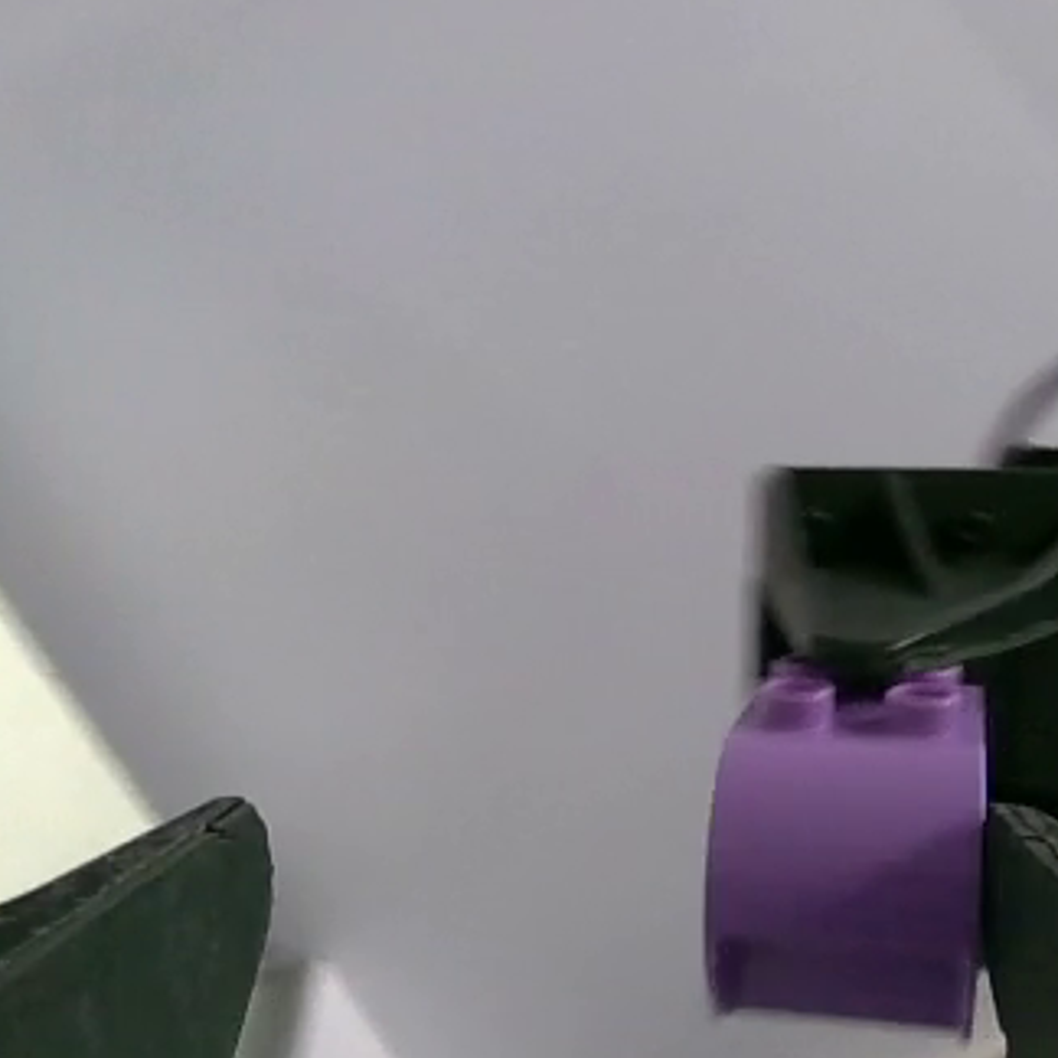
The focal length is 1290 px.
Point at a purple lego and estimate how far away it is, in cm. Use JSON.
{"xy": [844, 801], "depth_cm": 15.2}
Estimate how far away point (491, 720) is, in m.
0.737
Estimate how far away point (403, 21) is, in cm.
58.5
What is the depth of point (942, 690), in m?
0.166
